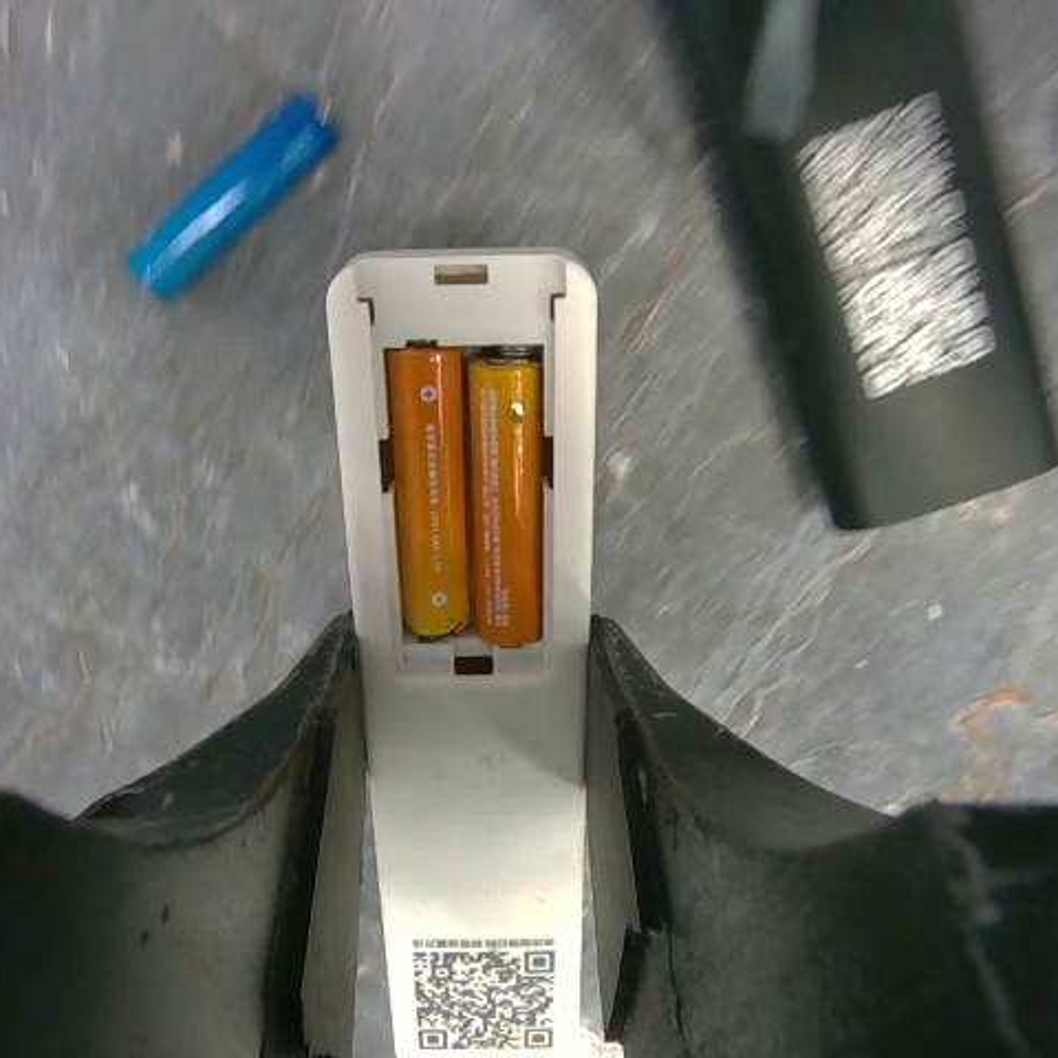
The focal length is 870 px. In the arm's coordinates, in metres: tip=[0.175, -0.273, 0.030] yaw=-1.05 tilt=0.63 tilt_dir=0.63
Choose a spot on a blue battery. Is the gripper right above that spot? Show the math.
Blue battery: pixel (294, 137)
Going straight down, the gripper lands at: (482, 643)
Gap right in the picture ≈ -0.032 m
Gap up in the picture ≈ 0.083 m
Picture right, in the arm's axes = (cos(yaw), sin(yaw)) = (cos(-1.05), sin(-1.05)) = (0.498, -0.867)
Picture up, in the arm's axes = (-sin(yaw), cos(yaw)) = (0.867, 0.498)
Move = gap right · picture right + gap up · picture up = -0.032 · (0.498, -0.867) + 0.083 · (0.867, 0.498) = (0.056, 0.069) m
Target = tip + move = (0.175, -0.273) + (0.056, 0.069) = (0.231, -0.204) m
Distance to move = √(0.056² + 0.069²) = 0.089 m
Lined up (within 0.02 m)? 0.089 ≥ 0.02, so no
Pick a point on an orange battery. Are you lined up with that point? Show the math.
Orange battery: pixel (426, 373)
Going straight down, the gripper lands at: (482, 643)
Gap right in the picture ≈ -0.005 m
Gap up in the picture ≈ 0.047 m
Picture right, in the arm's axes = (cos(yaw), sin(yaw)) = (cos(-1.05), sin(-1.05)) = (0.498, -0.867)
Picture up, in the arm's axes = (-sin(yaw), cos(yaw)) = (0.867, 0.498)
Move = gap right · picture right + gap up · picture up = -0.005 · (0.498, -0.867) + 0.047 · (0.867, 0.498) = (0.038, 0.028) m
Target = tip + move = (0.175, -0.273) + (0.038, 0.028) = (0.213, -0.245) m
Distance to move = √(0.038² + 0.028²) = 0.047 m
Lined up (within 0.02 m)? 0.047 ≥ 0.02, so no
